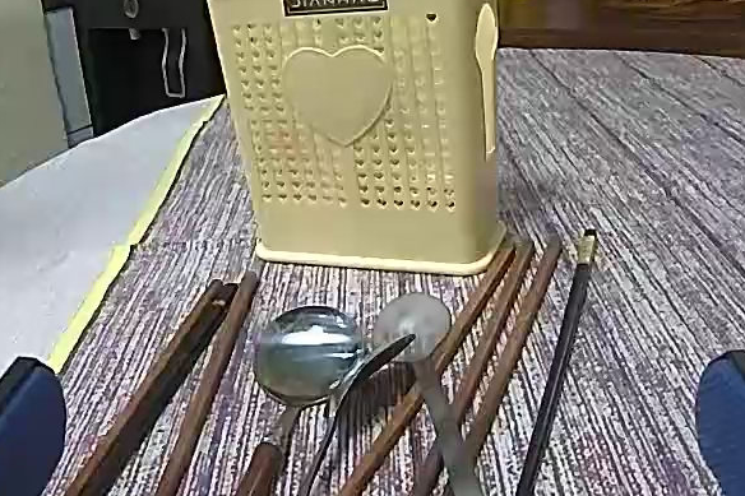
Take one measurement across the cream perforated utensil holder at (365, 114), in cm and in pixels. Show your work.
Physical size: about 13.4 cm
Opposite edges: (233, 122), (494, 111)
Size in the image = sqrt((494 - 233)^2 + (122 - 111)^2) = 261 px
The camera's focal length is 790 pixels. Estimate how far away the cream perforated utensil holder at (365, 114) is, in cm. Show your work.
Depth = focal length * physical size / size in the image = 790 * 13.4 / 261 = 40.6 cm
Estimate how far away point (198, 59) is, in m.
1.082
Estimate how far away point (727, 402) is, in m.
0.100
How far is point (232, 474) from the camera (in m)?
0.257
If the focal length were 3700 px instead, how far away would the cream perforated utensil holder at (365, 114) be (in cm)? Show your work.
Depth = focal length * physical size / size in the image = 3700 * 13.4 / 261 = 190.0 cm
